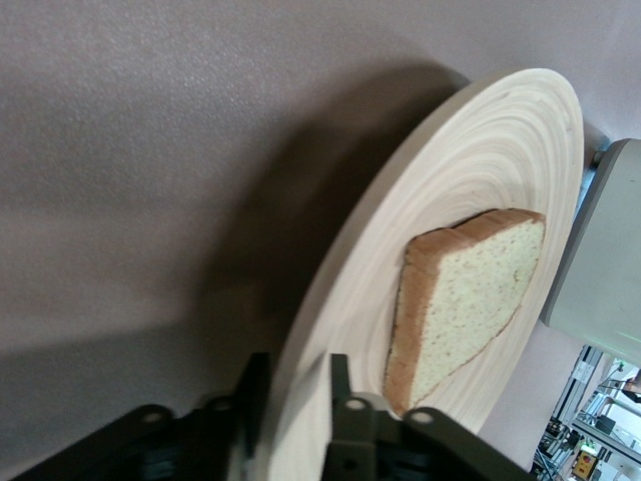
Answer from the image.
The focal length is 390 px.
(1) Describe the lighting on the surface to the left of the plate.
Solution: Dim, with a dark shadow
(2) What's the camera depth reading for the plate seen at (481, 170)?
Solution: about 8.5 inches
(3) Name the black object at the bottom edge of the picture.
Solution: It is the robot's gripper, with its two black fingers.
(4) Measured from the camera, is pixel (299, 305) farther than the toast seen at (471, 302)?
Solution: nope
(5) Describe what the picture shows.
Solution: A black gripper is at the edge of a round, pale wooden plate holding a piece of bread, on a plain greyish surface.
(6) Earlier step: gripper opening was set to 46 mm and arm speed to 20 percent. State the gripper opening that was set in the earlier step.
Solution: 46 mm
